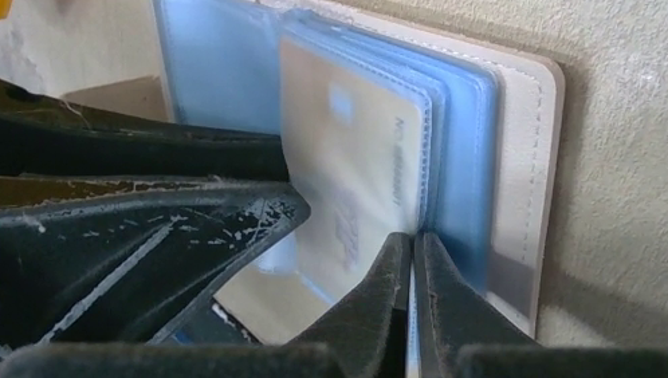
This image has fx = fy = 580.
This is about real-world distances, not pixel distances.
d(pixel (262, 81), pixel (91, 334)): 8.7 cm
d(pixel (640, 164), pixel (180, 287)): 12.7 cm
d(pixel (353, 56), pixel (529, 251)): 6.4 cm
